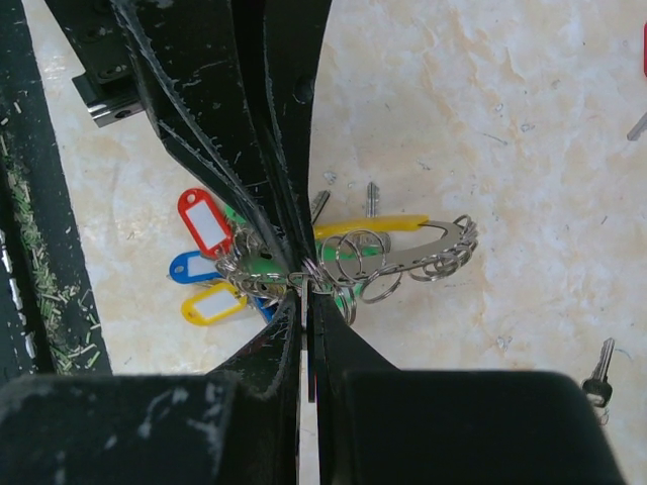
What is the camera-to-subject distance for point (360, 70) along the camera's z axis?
10.33 inches

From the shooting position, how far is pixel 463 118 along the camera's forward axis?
27.3 centimetres

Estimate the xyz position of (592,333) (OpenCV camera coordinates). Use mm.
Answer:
(202, 66, 293)

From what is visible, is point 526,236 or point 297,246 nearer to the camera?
point 297,246

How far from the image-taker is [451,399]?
3.3 centimetres

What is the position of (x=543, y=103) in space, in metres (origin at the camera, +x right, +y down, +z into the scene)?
(0.157, -0.101, 0.279)

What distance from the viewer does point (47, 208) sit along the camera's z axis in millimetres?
258

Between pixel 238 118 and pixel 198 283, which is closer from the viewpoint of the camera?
pixel 238 118

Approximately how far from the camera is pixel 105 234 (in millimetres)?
248

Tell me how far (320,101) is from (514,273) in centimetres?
18.1

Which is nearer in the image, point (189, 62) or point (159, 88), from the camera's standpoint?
point (189, 62)

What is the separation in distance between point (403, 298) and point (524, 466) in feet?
0.815

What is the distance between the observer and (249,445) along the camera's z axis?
37 millimetres

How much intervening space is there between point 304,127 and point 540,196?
0.226 m

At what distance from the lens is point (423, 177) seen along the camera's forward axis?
0.890ft

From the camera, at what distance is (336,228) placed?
0.856 feet

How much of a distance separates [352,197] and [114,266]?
0.522 ft

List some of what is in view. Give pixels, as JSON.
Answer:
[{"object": "keyring", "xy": [414, 243]}]
